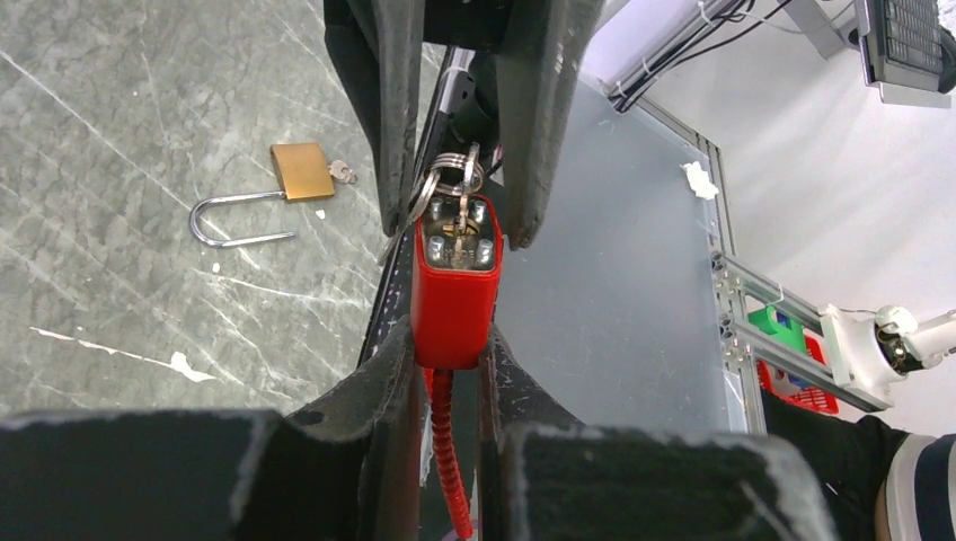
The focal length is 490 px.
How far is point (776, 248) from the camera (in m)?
1.559
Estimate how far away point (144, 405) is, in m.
0.334
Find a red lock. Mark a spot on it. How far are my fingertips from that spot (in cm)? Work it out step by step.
Where the fingertips would meet: at (456, 331), depth ≈ 14.9 cm
Red lock: at (456, 271), depth ≈ 9.9 cm
Forward = object depth − fingertip depth = 9.9 − 14.9 = -5.0 cm
Right of the fingertips ≈ 0.2 cm
Down from the fingertips ≈ -1.8 cm
Straight-line distance = √(forward² + right² + down²) = √((-5.0)² + 0.2² + (-1.8)²) = 5.3 cm
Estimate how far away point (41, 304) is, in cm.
32.5
